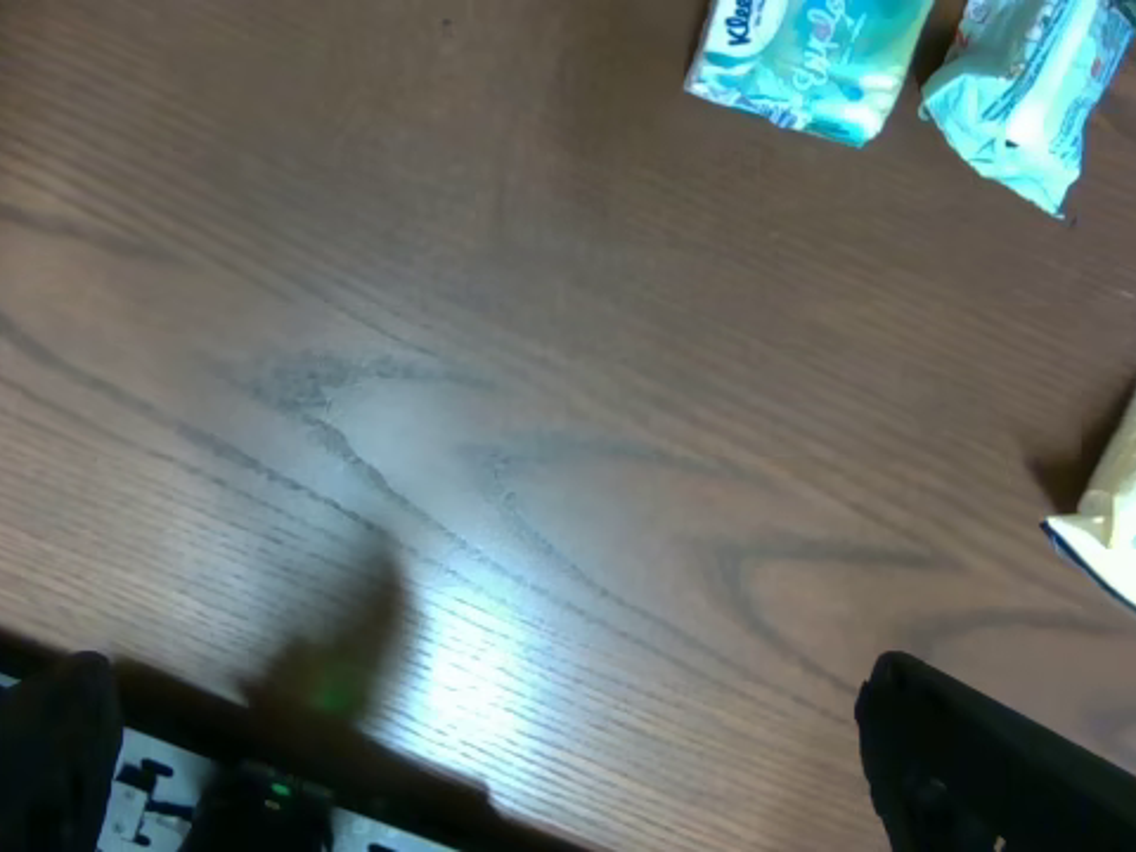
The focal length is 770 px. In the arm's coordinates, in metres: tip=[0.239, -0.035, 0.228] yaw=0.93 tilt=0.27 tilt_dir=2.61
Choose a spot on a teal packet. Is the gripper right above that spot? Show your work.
Teal packet: at (1014, 91)
Where the gripper would land: (493, 399)
Offset right in the image ≈ 0.175 m
Offset up in the image ≈ 0.117 m
Image right, in the arm's axes = (cos(yaw), sin(yaw)) = (cos(0.93), sin(0.93)) = (0.598, 0.802)
Image up, in the arm's axes = (-sin(yaw), cos(yaw)) = (-0.802, 0.598)
Move = offset right × image right + offset up × image up = 0.175 × (0.598, 0.802) + 0.117 × (-0.802, 0.598) = (0.011, 0.210) m
New position = tip + move = (0.239, -0.035) + (0.011, 0.210) = (0.250, 0.175) m
Length of the move = √(0.011² + 0.210²) = 0.210 m
Lined up (within 0.02 m)? 0.210 ≥ 0.02, so no
